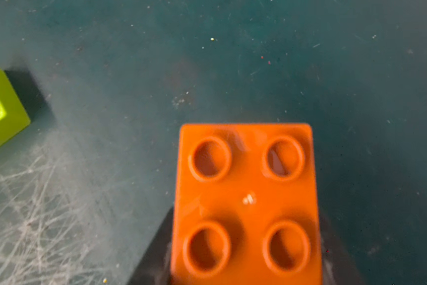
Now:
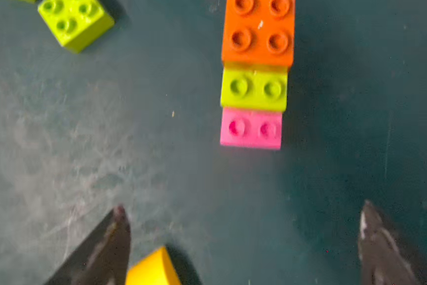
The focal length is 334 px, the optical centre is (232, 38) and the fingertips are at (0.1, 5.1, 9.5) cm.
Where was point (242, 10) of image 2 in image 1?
[209, 174]
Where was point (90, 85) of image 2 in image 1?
out of view
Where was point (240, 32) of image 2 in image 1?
[208, 229]
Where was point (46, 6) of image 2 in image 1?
out of view
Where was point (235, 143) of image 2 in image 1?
out of view
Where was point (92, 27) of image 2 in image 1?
out of view
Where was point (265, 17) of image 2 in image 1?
[256, 184]
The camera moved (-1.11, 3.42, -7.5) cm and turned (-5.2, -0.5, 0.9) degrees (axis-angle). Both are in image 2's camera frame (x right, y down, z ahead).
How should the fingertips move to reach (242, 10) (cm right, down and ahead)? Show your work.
Same point in image 1: (209, 174)
Lens distortion: small
Corrected for the turn = (209, 174) rotated by (5.2, 0.5, -0.9) degrees = (214, 140)
Shift in y = 140 − 10 = 130 px
Pixels from centre = 140 − 38 = 102 px
Depth = (focal length × move down − pixels from centre × move ahead) / shift = (334 × 3.42 − 102 × (-7.5)) / 130 = (1142.28 − (-765)) / 130 = 1907.28 / 130 = 14.7 cm
Right of the camera = (x − centre x) × depth / focal length = (242 − 232) × 14.7 / 334 = 0.4 cm
Down from the camera = (y − centre y) × depth / focal length = (10 − 38) × 14.7 / 334 = -1.2 cm
Offset = (right, down, depth) − fingertips = (0.4, -1.2, 14.7) − (0.1, 5.1, 9.5) = (0.3, -6.3, 5.2) cm
Between the fingers? no
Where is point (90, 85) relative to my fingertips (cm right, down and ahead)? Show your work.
Same point in image 1: out of view, so can't triangulate
Depth by eye ≈ 22.7 cm
Right of the camera ≈ -9.7 cm
Down from the camera ≈ 3.0 cm
Offset = (right, down, depth) − fingertips = (-9.7, 3.0, 22.7) − (0.1, 5.1, 9.5) = (-9.8, -2.1, 13.2) cm
Between the fingers? no
